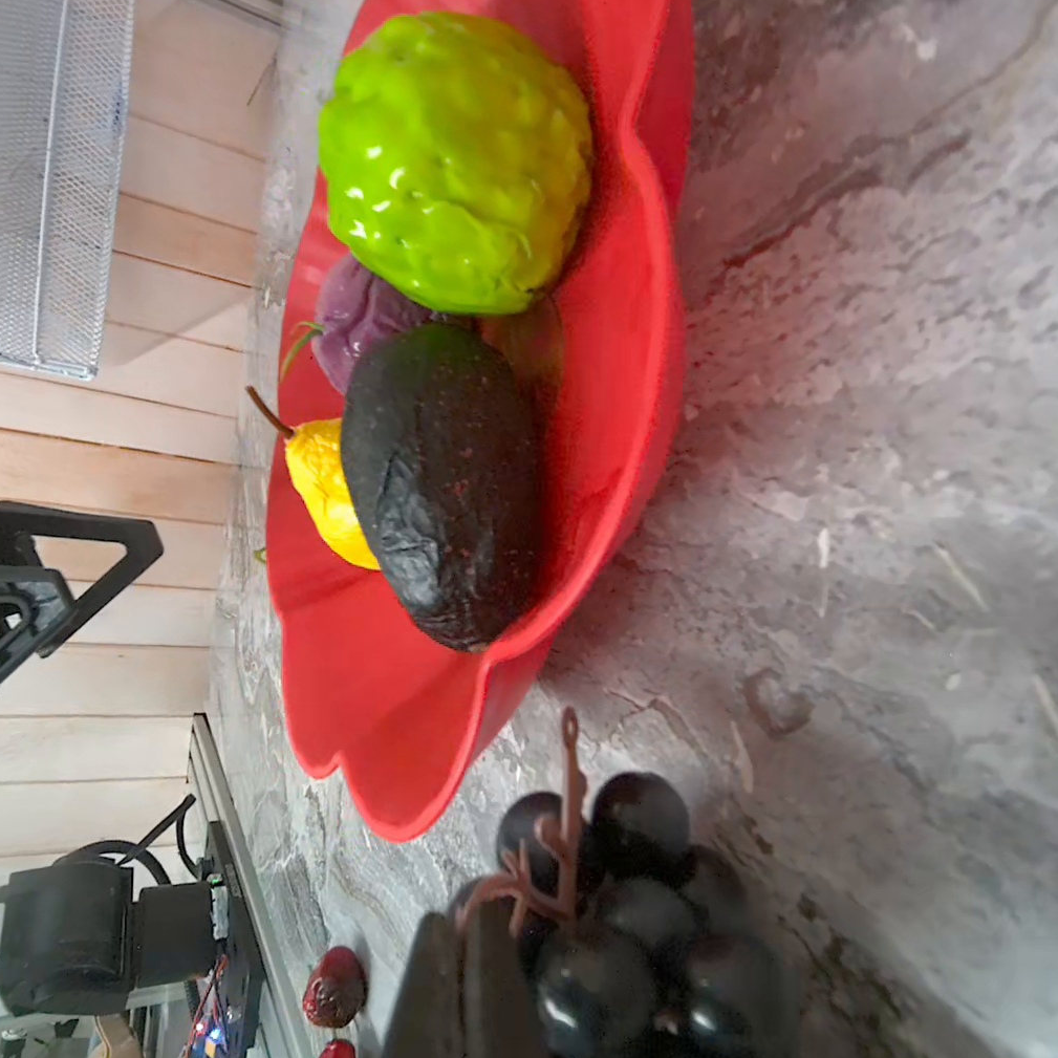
Question: Where would you grab the purple fruit at (x=362, y=306), its left or right side, to pull it out toward the nearest side edge of the image? Answer in JSON.
Answer: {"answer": "left"}

Question: If this picture were rotated 90 degrees counterclockwise, which of the dark avocado or the bumpy green ball would be further left? Answer in JSON.
Answer: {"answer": "the bumpy green ball"}

Question: Scanning the photo bottom row first and moving up, which gets encountered earlier, the bumpy green ball or the dark avocado? Answer in JSON.
Answer: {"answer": "the dark avocado"}

